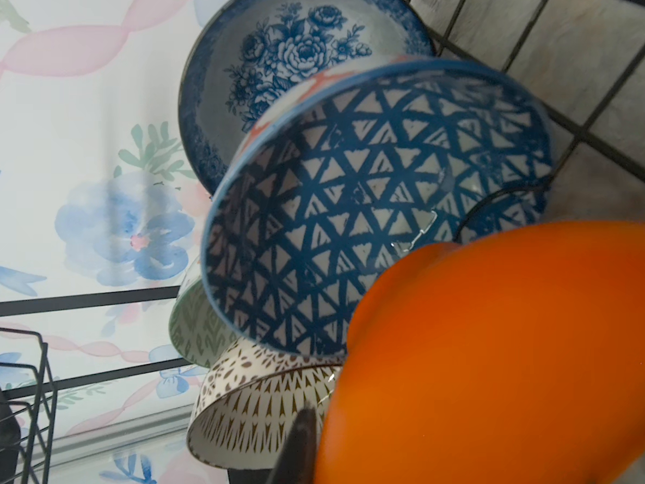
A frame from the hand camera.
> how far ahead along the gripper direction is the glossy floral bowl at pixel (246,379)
5.2 centimeters
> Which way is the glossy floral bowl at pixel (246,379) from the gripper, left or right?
left
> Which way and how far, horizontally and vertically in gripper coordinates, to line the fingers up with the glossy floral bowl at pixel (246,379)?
3.7 centimeters to the left / 4.1 centimeters down
